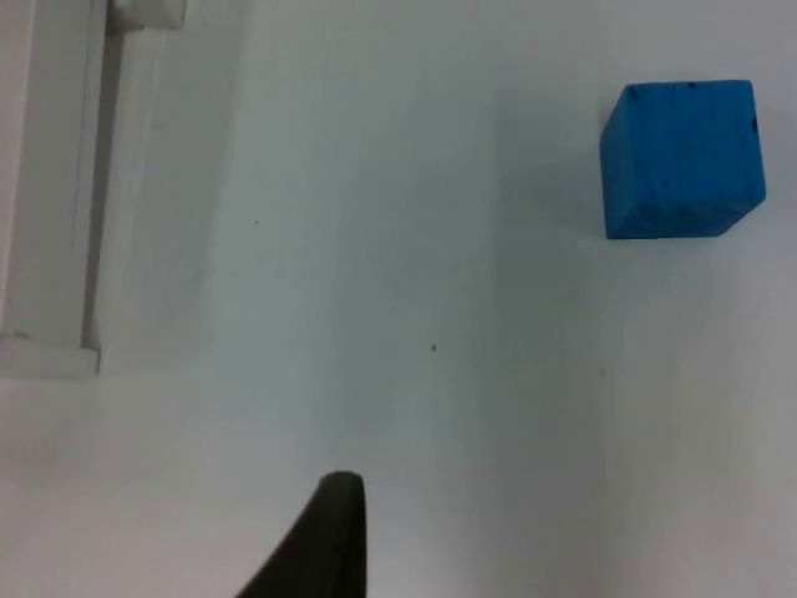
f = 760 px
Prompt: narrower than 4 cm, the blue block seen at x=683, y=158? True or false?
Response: false

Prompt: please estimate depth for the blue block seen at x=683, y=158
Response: 292 mm

